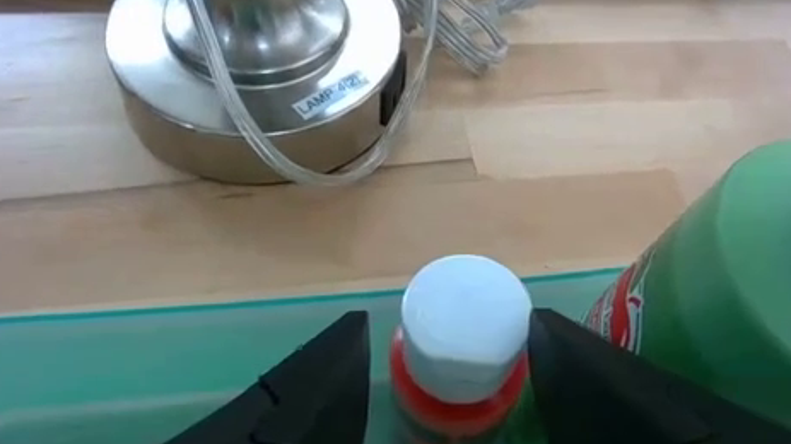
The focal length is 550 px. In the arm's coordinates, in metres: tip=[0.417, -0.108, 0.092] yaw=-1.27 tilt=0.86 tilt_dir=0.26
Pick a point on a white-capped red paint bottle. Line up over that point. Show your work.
White-capped red paint bottle: at (457, 366)
Going straight down, the gripper lands at: (461, 337)
Offset right in the picture: about -0.001 m
Offset up in the picture: about -0.006 m
Picture right, in the arm's axes = (cos(yaw), sin(yaw)) = (cos(-1.27), sin(-1.27)) = (0.296, -0.955)
Picture up, in the arm's axes = (-sin(yaw), cos(yaw)) = (0.955, 0.296)
Move = offset right * picture right + offset up * picture up = -0.001 * (0.296, -0.955) + (-0.006) * (0.955, 0.296) = (-0.006, -0.001) m
New position = tip + move = (0.417, -0.108) + (-0.006, -0.001) = (0.411, -0.109) m
Distance to move = sqrt((-0.006)^2 + (-0.001)^2) = 0.006 m
Lined up already (within 0.02 m)? 0.006 < 0.02, so yes
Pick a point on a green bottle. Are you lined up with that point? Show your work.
Green bottle: at (754, 289)
Going straight down, the gripper lands at: (461, 337)
Offset right in the picture: about 0.041 m
Offset up in the picture: about -0.002 m
Picture right, in the arm's axes = (cos(yaw), sin(yaw)) = (cos(-1.27), sin(-1.27)) = (0.296, -0.955)
Picture up, in the arm's axes = (-sin(yaw), cos(yaw)) = (0.955, 0.296)
Move = offset right * picture right + offset up * picture up = 0.041 * (0.296, -0.955) + (-0.002) * (0.955, 0.296) = (0.010, -0.040) m
New position = tip + move = (0.417, -0.108) + (0.010, -0.040) = (0.427, -0.148) m
Distance to move = sqrt(0.010^2 + (-0.040)^2) = 0.041 m
Lined up (within 0.02 m)? 0.041 >= 0.02, so no
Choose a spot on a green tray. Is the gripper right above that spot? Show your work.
Green tray: at (69, 374)
Going straight down, the gripper lands at: (461, 337)
Offset right in the picture: about -0.127 m
Offset up in the picture: about 0.016 m, after correcting for the viewing angle (in raw pixels, the point is below the landing spot)
Picture right, in the arm's axes = (cos(yaw), sin(yaw)) = (cos(-1.27), sin(-1.27)) = (0.296, -0.955)
Picture up, in the arm's axes = (-sin(yaw), cos(yaw)) = (0.955, 0.296)
Move = offset right * picture right + offset up * picture up = -0.127 * (0.296, -0.955) + 0.016 * (0.955, 0.296) = (-0.022, 0.126) m
New position = tip + move = (0.417, -0.108) + (-0.022, 0.126) = (0.395, 0.018) m
Distance to move = sqrt((-0.022)^2 + 0.126^2) = 0.128 m
Lined up (within 0.02 m)? 0.128 >= 0.02, so no
